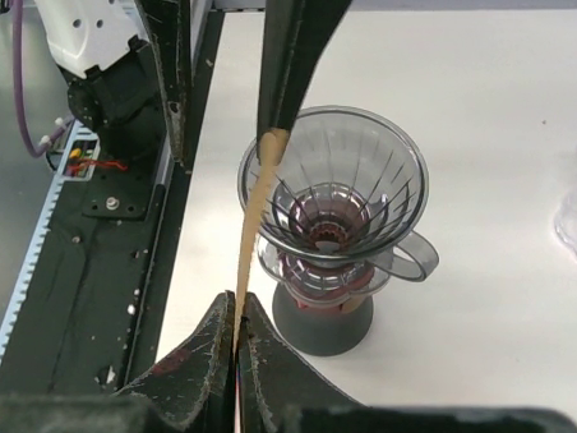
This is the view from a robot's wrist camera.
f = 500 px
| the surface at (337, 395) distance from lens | 7.9 cm. |
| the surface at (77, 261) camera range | 49.0 cm. |
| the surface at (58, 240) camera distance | 50.2 cm. |
